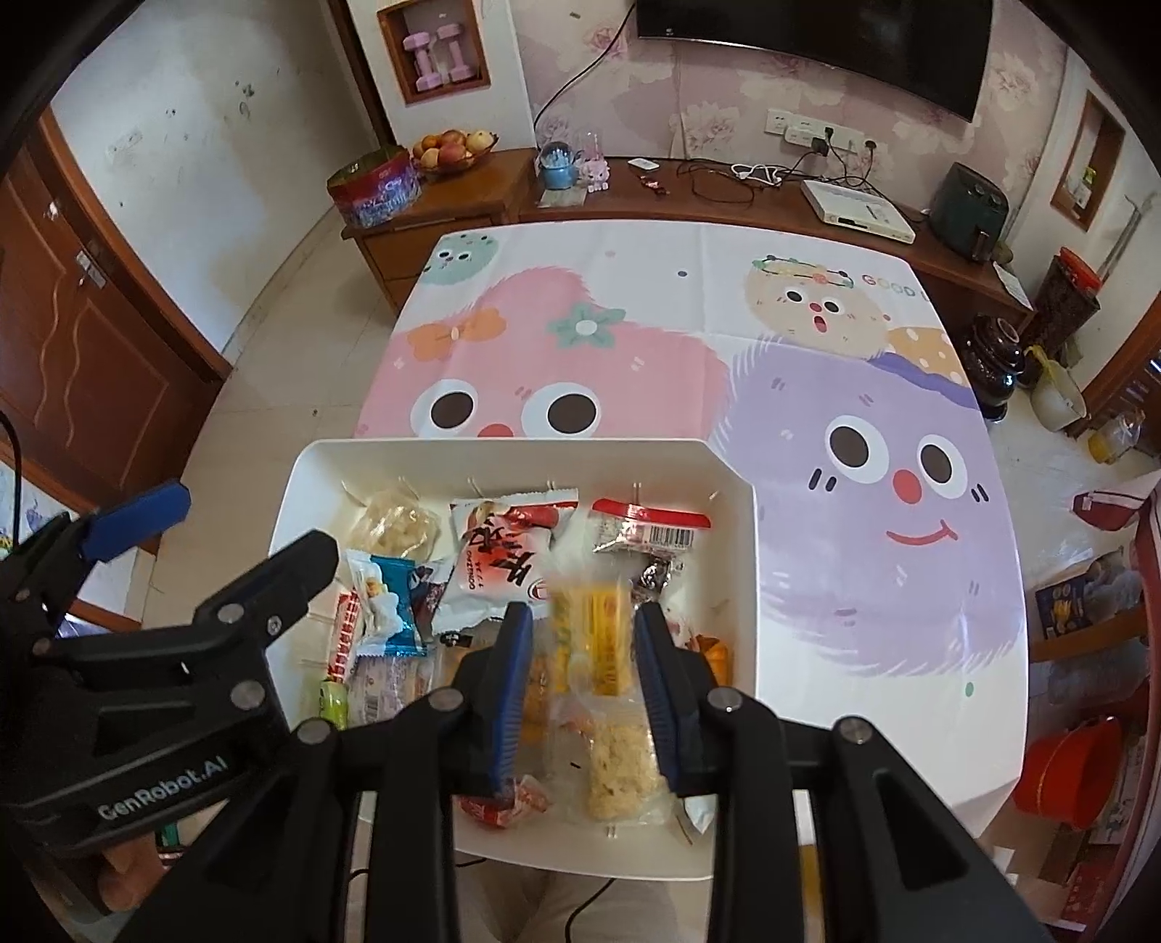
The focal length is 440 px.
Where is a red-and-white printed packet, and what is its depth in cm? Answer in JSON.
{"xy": [654, 532], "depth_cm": 30.8}
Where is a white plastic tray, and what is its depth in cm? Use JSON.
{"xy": [679, 473], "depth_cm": 27.3}
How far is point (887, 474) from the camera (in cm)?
31.6
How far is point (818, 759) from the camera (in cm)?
6.3
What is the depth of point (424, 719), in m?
0.07
